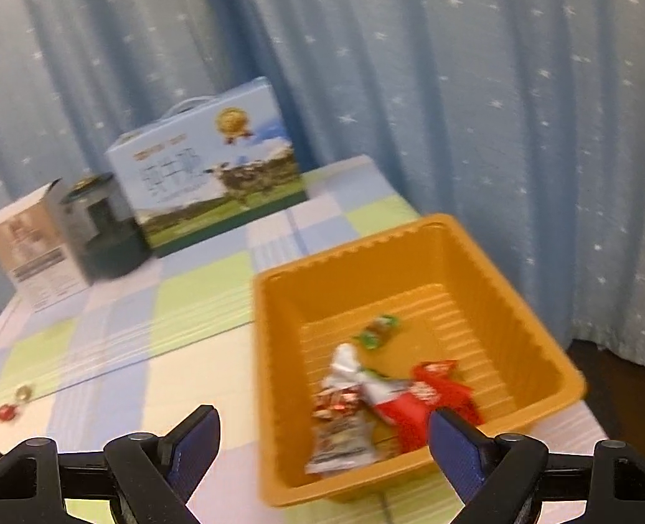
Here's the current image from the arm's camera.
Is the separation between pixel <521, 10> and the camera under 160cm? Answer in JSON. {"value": true}
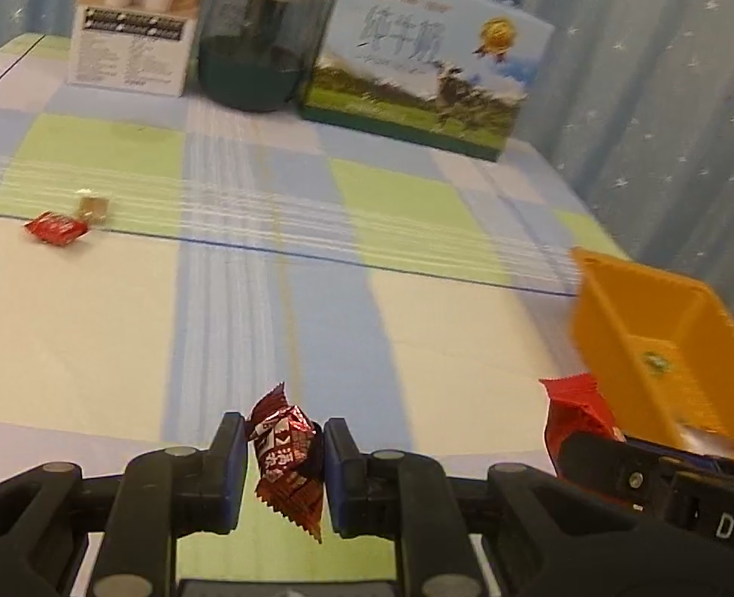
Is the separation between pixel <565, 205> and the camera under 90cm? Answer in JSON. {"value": true}
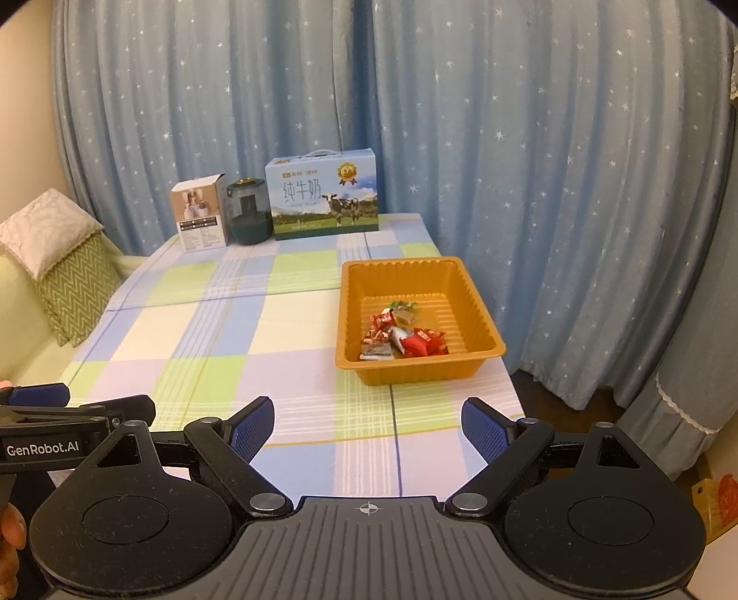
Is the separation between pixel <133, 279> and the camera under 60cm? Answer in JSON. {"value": false}
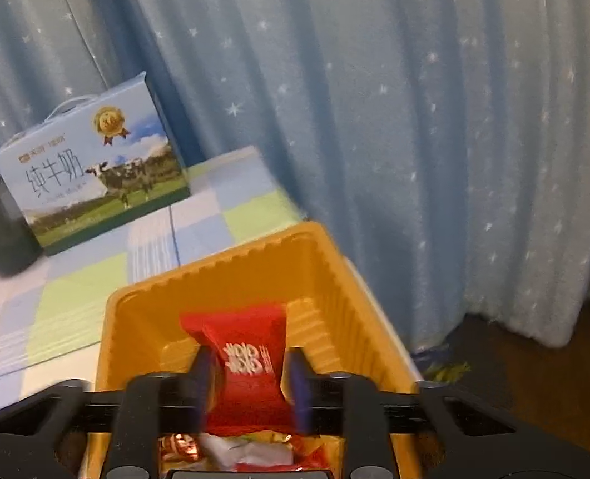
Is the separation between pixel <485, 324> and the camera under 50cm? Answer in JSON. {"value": false}
